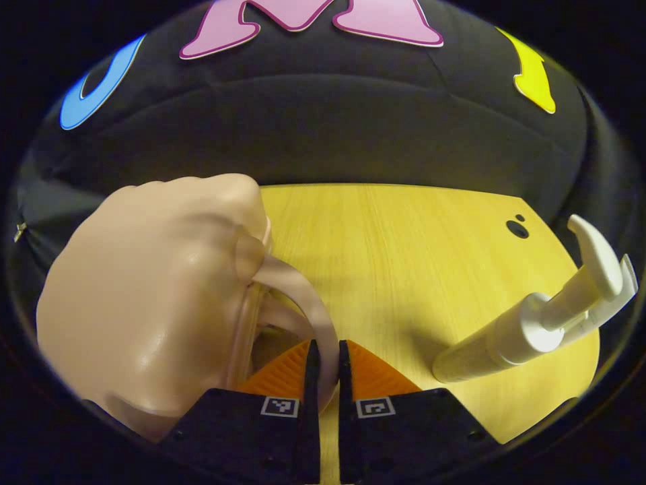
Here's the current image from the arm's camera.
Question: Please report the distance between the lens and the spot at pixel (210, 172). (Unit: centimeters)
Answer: 37.3 cm

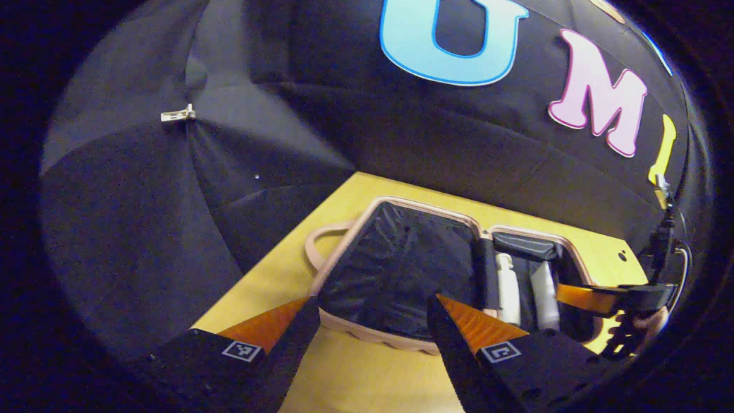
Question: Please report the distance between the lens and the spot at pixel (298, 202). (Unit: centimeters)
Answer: 64.4 cm

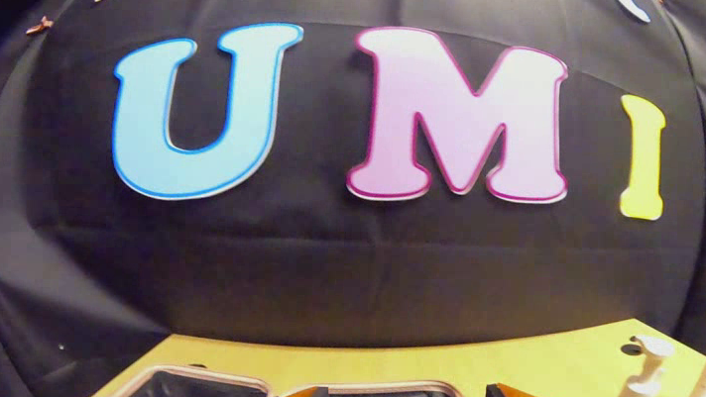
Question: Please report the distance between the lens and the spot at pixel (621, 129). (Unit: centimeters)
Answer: 45.7 cm

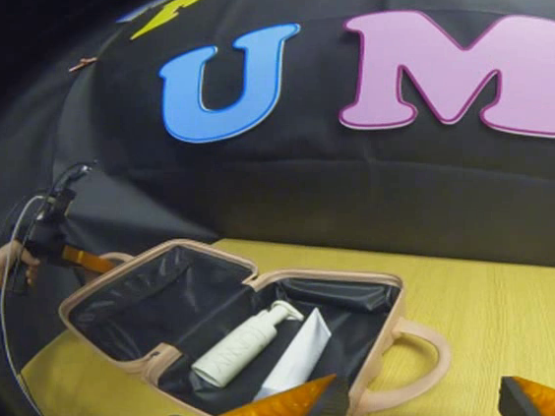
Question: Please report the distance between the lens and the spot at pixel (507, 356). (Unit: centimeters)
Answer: 22.2 cm

